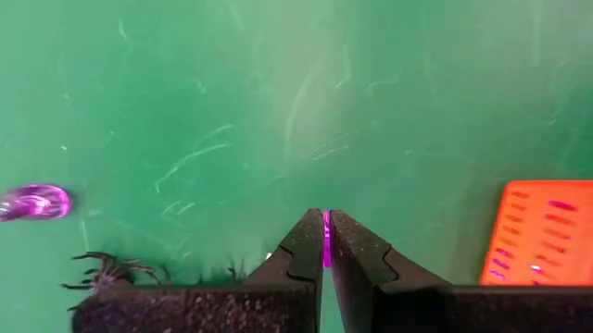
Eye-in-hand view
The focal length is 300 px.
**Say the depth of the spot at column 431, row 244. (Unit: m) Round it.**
0.18m

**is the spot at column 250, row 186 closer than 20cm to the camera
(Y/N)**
Y

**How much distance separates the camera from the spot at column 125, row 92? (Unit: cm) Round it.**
12cm

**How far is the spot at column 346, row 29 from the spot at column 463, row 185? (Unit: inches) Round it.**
4in

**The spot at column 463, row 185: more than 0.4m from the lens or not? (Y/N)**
N

